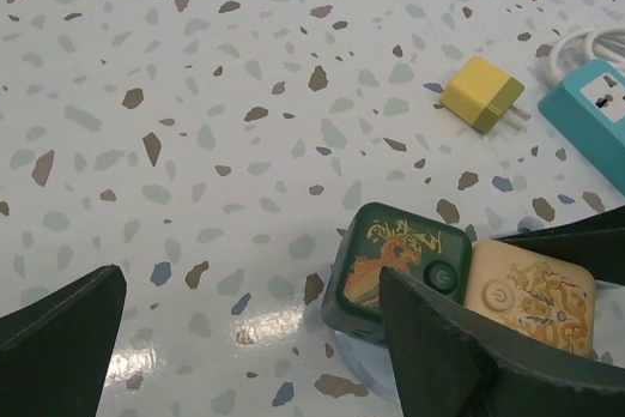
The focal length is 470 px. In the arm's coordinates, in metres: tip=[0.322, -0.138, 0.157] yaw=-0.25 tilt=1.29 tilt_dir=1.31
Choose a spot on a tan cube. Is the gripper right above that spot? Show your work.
Tan cube: pixel (535, 294)
Where the gripper would land: (249, 345)
Error right in the picture ~ 0.129 m
Error up in the picture ~ 0.008 m
Picture right, in the arm's axes = (cos(yaw), sin(yaw)) = (cos(-0.25), sin(-0.25)) = (0.969, -0.247)
Picture up, in the arm's axes = (-sin(yaw), cos(yaw)) = (0.247, 0.969)
Move = error right * picture right + error up * picture up = 0.129 * (0.969, -0.247) + 0.008 * (0.247, 0.969) = (0.127, -0.024) m
New position = tip + move = (0.322, -0.138) + (0.127, -0.024) = (0.449, -0.162) m
Distance to move = sqrt(0.127**2 + (-0.024)**2) = 0.129 m
Lined up (within 0.02 m)? 0.129 >= 0.02, so no
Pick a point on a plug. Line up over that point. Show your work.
Plug: pixel (481, 92)
Where the gripper would land: (249, 345)
Error right in the picture ~ 0.164 m
Error up in the picture ~ 0.170 m
Picture right, in the arm's axes = (cos(yaw), sin(yaw)) = (cos(-0.25), sin(-0.25)) = (0.969, -0.247)
Picture up, in the arm's axes = (-sin(yaw), cos(yaw)) = (0.247, 0.969)
Move = error right * picture right + error up * picture up = 0.164 * (0.969, -0.247) + 0.170 * (0.247, 0.969) = (0.201, 0.124) m
New position = tip + move = (0.322, -0.138) + (0.201, 0.124) = (0.523, -0.014) m
Distance to move = sqrt(0.201**2 + 0.124**2) = 0.236 m
Lined up before moving (within 0.02 m)? 0.236 >= 0.02, so no
